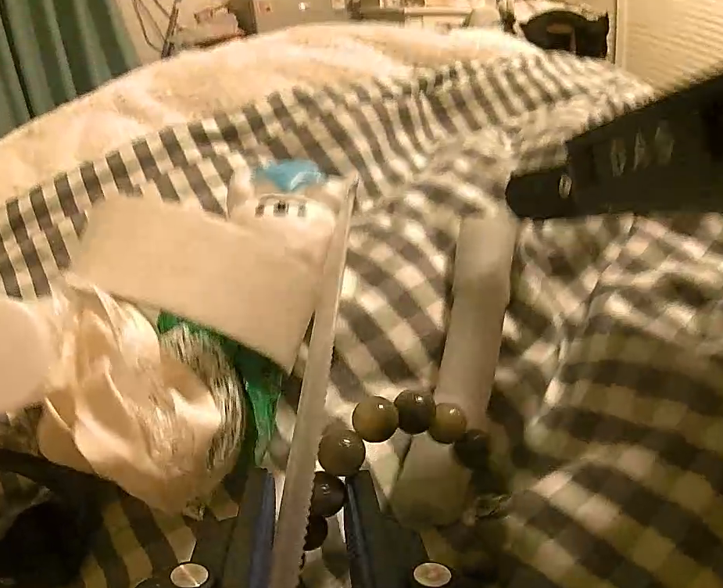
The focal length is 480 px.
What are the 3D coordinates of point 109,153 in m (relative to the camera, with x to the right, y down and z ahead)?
(-0.160, -0.097, 0.275)

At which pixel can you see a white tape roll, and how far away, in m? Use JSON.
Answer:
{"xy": [198, 277], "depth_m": 0.111}

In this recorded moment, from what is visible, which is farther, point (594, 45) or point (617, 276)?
point (594, 45)

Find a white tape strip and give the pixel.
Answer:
[304,446]

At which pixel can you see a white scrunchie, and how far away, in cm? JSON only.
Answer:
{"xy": [136, 391], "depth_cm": 9.3}

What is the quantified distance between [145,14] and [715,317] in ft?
7.14

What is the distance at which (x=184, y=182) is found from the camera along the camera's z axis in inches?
10.53

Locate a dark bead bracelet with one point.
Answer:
(402, 422)

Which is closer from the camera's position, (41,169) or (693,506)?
(693,506)

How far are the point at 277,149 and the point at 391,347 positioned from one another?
16.7 cm

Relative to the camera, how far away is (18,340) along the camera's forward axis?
9.8 cm

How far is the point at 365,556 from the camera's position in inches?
3.11

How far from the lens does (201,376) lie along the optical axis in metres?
0.10

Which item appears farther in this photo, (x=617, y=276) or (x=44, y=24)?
(x=44, y=24)

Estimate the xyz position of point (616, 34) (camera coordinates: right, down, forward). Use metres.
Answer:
(1.308, -1.349, 1.929)

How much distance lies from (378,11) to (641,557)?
2.23m

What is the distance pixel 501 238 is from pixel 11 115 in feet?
7.21

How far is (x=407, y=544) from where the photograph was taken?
0.08 metres

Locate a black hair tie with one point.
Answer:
(3, 532)

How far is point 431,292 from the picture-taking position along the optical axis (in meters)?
0.19

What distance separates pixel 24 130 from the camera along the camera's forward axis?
1.227 ft

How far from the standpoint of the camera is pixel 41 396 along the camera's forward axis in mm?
97

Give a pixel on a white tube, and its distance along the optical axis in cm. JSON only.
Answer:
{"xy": [472, 313], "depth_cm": 17.6}
